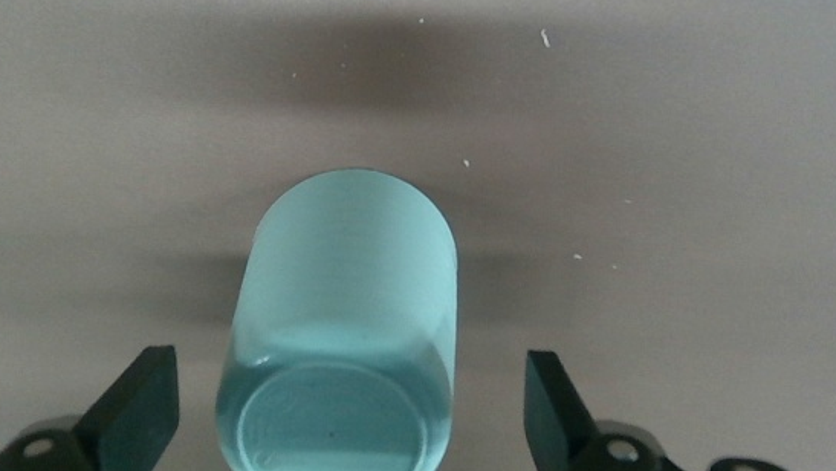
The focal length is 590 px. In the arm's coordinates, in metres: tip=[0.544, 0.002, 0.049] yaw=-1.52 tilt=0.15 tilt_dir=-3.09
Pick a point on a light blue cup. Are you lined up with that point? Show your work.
Light blue cup: at (336, 390)
Spot straight below the gripper: (357, 364)
Error right in the picture ≈ -0.002 m
Error up in the picture ≈ 0.015 m (measured in the arm's xy plane; from this camera angle, the point appears below the landing spot)
Picture right, in the arm's axes = (cos(yaw), sin(yaw)) = (cos(-1.52), sin(-1.52)) = (0.051, -0.999)
Picture up, in the arm's axes = (-sin(yaw), cos(yaw)) = (0.999, 0.051)
Move = error right × picture right + error up × picture up = -0.002 × (0.051, -0.999) + 0.015 × (0.999, 0.051) = (0.015, 0.003) m
Goal = tip + move = (0.544, 0.002) + (0.015, 0.003) = (0.559, 0.005) m
Distance to move = √(0.015² + 0.003²) = 0.015 m
Lined up (within 0.02 m)? 0.015 < 0.02, so yes
